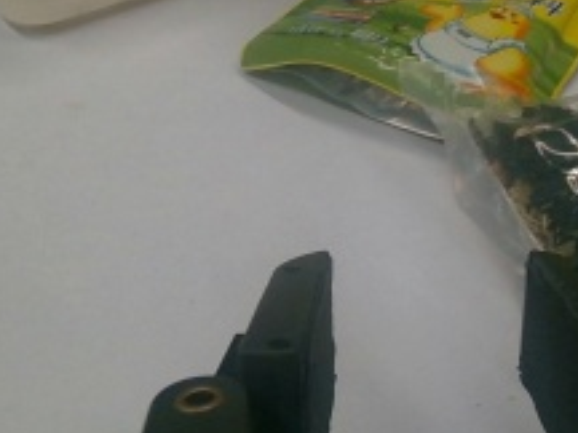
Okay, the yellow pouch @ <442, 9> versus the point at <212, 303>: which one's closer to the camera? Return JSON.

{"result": "point at <212, 303>"}

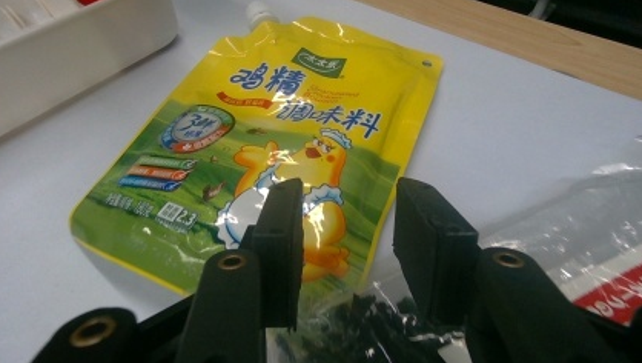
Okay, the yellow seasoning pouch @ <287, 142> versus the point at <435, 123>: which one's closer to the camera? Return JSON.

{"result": "yellow seasoning pouch @ <287, 142>"}

